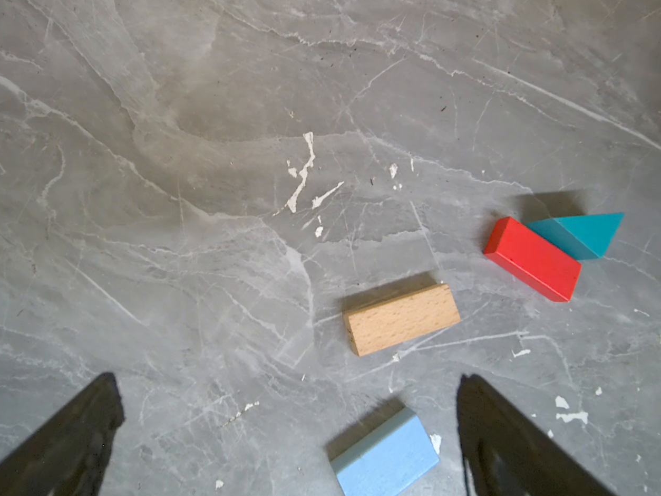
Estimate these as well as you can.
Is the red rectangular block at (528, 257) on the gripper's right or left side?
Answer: right
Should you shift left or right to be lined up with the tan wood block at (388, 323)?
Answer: right
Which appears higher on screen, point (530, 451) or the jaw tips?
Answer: the jaw tips
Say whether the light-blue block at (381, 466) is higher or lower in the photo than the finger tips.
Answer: lower
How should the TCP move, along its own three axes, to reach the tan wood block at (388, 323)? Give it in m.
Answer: right 0.068 metres / down 0.084 metres / forward 0.107 metres
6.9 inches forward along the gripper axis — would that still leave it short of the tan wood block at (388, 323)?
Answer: no
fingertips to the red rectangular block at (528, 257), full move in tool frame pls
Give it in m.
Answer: right 0.173 metres / down 0.060 metres / forward 0.141 metres
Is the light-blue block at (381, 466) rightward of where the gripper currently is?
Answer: yes
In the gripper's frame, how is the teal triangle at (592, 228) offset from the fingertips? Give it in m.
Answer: right 0.213 metres / down 0.040 metres / forward 0.145 metres
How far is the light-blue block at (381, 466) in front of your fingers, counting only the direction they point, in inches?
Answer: 2.2 inches
